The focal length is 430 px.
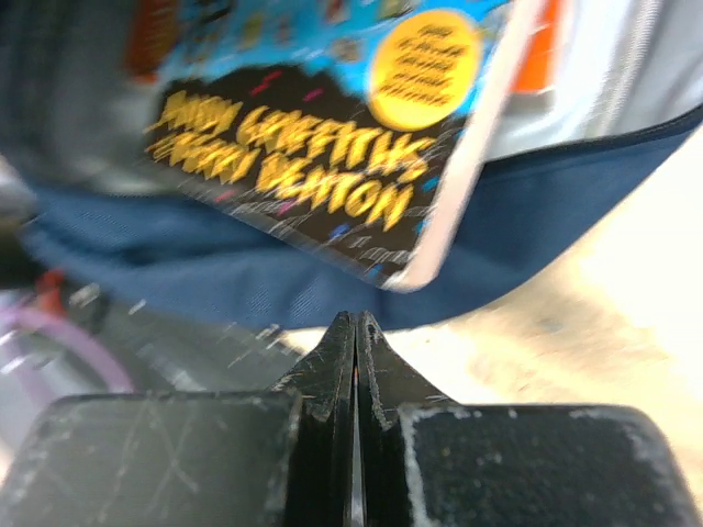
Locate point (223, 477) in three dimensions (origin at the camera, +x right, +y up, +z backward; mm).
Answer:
(-10, -15, -30)

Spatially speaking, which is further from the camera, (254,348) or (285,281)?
(254,348)

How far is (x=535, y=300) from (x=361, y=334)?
0.105 m

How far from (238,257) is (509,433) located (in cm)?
17.1

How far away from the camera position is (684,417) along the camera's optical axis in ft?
0.554

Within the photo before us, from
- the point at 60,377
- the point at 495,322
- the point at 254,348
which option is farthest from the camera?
the point at 60,377

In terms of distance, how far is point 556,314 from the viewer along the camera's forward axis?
0.188 meters

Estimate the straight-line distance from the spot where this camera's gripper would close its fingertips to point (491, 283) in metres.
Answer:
0.067

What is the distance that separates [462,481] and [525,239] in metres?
0.154

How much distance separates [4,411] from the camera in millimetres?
419

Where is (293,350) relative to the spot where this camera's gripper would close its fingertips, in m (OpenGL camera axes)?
(-0.038, -0.029, -0.104)

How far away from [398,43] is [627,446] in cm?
13.3

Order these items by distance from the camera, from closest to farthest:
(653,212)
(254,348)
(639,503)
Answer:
(639,503) → (653,212) → (254,348)

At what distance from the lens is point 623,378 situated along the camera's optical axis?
17.8cm

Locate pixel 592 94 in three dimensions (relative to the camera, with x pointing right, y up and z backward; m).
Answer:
(0.086, 0.065, -0.158)

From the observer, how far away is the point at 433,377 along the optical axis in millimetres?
216

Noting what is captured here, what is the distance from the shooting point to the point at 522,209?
16.6 centimetres

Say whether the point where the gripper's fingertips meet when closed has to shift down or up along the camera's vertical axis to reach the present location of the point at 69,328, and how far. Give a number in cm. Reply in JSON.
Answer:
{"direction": "down", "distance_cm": 3.1}

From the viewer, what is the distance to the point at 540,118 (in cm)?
16.7

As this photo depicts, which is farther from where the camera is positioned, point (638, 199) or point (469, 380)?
point (469, 380)

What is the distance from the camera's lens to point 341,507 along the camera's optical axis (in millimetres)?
69

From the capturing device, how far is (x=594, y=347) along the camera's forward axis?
7.16 inches

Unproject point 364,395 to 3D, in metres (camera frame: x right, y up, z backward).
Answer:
(0.001, -0.024, -0.081)

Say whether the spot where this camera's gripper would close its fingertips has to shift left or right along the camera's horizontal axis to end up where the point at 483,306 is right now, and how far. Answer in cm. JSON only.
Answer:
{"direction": "right", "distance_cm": 5.9}

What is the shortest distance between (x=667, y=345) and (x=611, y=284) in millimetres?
31

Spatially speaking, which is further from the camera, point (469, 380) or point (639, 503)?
point (469, 380)

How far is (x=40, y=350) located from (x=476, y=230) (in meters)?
0.401
